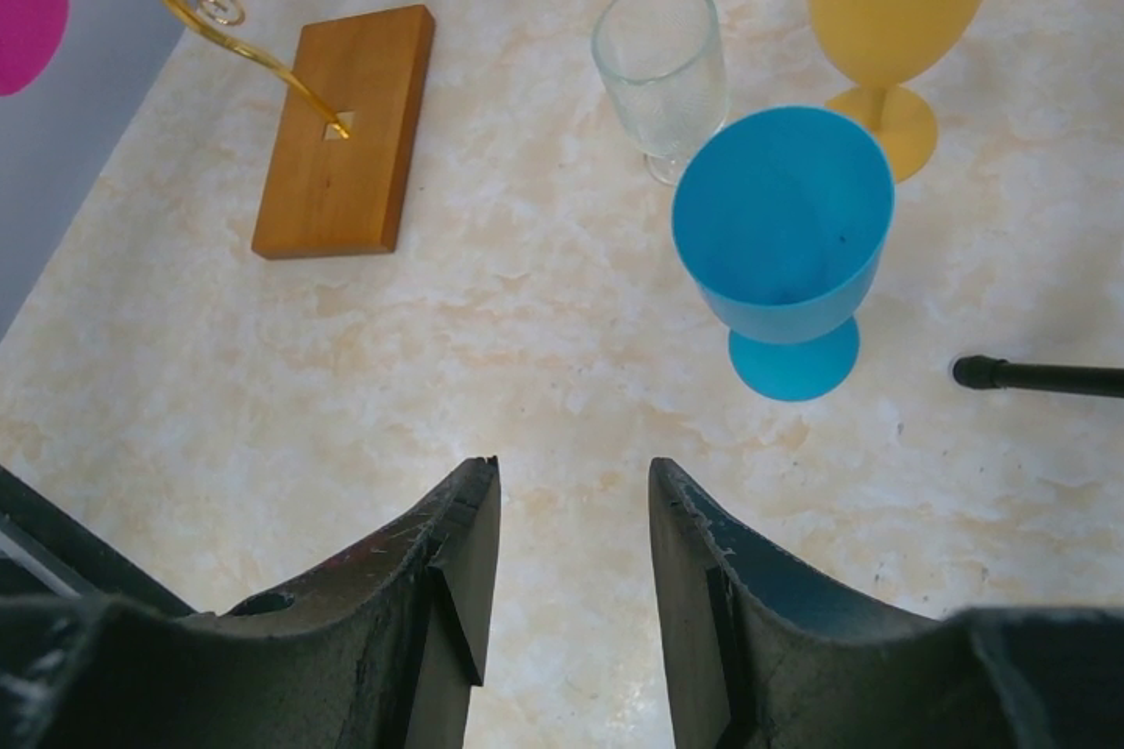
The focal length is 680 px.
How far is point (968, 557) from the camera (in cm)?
34.8
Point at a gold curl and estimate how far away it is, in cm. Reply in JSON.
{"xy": [213, 38], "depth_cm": 43.3}
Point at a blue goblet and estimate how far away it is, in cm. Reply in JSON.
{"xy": [787, 186], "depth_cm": 29.6}
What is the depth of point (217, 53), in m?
0.632
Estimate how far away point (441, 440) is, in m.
0.455
